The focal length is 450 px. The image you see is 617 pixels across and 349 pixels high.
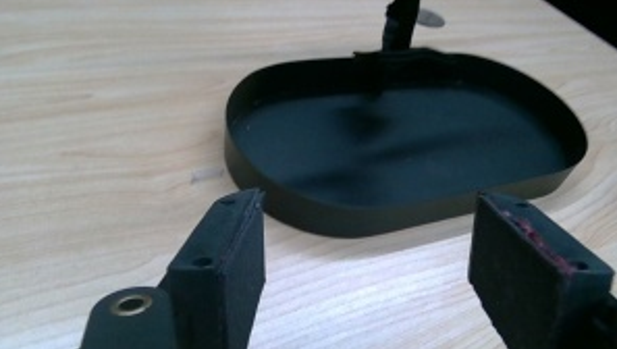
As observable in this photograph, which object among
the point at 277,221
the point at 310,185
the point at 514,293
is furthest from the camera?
the point at 310,185

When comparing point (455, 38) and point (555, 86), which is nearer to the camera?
point (555, 86)

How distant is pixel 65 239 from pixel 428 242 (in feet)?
0.698

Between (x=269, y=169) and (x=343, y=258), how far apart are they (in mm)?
82

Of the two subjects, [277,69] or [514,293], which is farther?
[277,69]

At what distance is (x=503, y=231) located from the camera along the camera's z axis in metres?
0.086

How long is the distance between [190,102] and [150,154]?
0.063 metres

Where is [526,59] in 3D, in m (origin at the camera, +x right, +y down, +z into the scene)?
(0.250, -0.132, 0.512)

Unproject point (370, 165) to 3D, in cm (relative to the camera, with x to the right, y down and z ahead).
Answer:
(4.5, -0.6, 32.6)

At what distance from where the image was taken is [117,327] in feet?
0.205

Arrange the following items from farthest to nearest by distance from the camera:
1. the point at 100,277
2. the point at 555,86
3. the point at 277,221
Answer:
the point at 555,86 > the point at 277,221 > the point at 100,277

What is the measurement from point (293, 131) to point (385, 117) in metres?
0.083

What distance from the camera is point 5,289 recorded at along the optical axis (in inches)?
8.60

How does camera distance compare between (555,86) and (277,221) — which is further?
(555,86)

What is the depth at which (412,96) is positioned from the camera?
403 mm

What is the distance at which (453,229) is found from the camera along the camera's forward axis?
0.300 meters

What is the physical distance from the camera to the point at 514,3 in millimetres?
636

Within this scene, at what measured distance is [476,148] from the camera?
36.6 cm

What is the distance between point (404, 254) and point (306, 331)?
83 millimetres

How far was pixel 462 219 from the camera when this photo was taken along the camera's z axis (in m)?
0.307

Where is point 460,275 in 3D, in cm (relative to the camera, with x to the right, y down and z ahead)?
(9.4, 6.3, 27.3)

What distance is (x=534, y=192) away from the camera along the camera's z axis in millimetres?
327

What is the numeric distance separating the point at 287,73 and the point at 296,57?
0.234 feet
